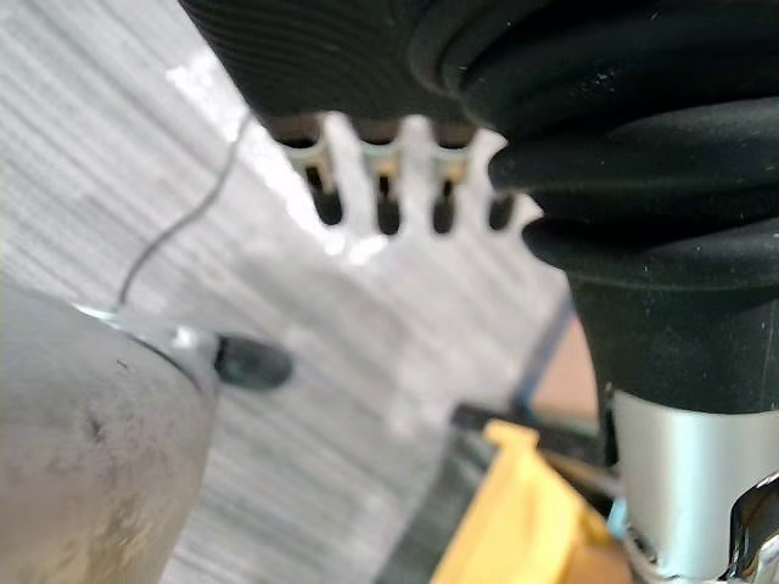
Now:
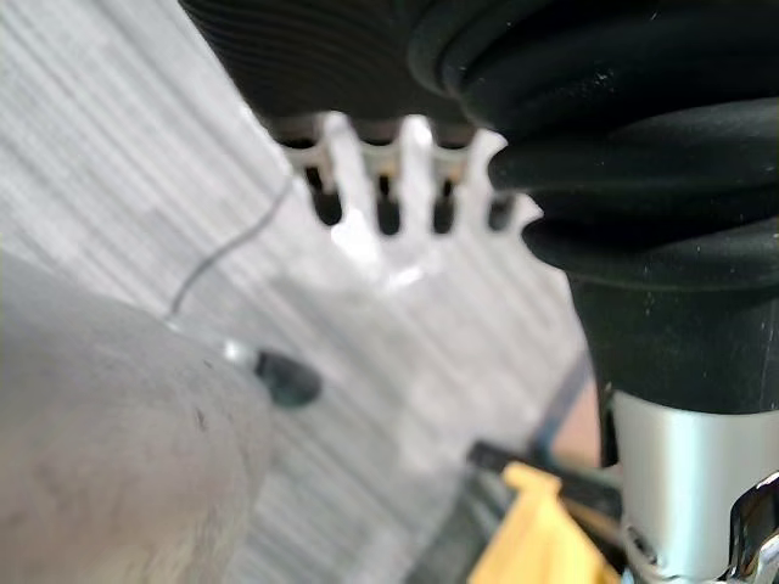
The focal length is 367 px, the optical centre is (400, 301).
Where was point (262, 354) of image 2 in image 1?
[222, 339]
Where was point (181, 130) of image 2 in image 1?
[105, 106]
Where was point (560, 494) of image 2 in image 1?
[539, 446]
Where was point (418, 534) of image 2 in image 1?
[407, 497]
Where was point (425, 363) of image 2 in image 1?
[399, 331]
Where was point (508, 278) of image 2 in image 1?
[477, 237]
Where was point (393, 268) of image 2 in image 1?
[356, 239]
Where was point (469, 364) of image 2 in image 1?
[444, 328]
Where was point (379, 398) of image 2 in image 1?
[354, 371]
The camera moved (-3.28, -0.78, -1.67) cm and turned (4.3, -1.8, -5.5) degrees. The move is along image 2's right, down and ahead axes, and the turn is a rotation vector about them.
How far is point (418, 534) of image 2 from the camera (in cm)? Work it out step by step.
Same point in image 1: (407, 497)
Lens distortion: small
Without the rotation = (407, 497) rotated by (-4.3, 1.8, 5.5) degrees = (398, 534)
Parallax in x = 398 − 418 = -20 px
Pixels from centre = 398 − 400 = -2 px
Depth = (focal length × move right − pixels from centre × move ahead) ÷ parallax = (367 × (-3.28) − (-2) × (-1.67)) ÷ (-20) = (-1203.76 − 3.34) ÷ (-20) = -1207.1 ÷ (-20) = 60.4 cm
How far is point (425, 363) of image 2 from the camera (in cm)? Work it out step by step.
Same point in image 1: (399, 331)
Lens distortion: small
Without the rotation = (399, 331) rotated by (-4.3, 1.8, 5.5) degrees = (406, 359)
Parallax in x = 406 − 425 = -19 px
Pixels from centre = 406 − 400 = 6 px
Depth = (focal length × move right − pixels from centre × move ahead) ÷ parallax = (367 × (-3.28) − 6 × (-1.67)) ÷ (-19) = (-1203.76 − (-10.02)) ÷ (-19) = -1193.74 ÷ (-19) = 62.8 cm
